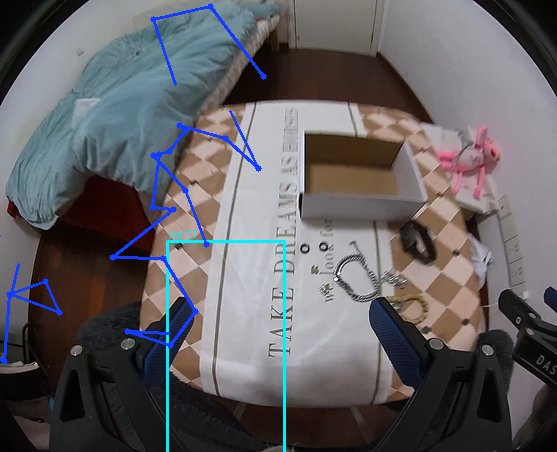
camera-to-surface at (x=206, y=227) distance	32.6 centimeters
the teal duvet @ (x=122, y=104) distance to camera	27.3 centimeters
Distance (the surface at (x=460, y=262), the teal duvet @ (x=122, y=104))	69.2 centimeters
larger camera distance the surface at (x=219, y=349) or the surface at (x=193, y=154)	the surface at (x=193, y=154)
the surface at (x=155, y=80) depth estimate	30.8 centimeters
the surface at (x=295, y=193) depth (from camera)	34.1 centimeters
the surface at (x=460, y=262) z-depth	26.8 centimeters
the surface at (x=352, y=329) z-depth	25.6 centimeters
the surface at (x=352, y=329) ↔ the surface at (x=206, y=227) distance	26.4 centimeters
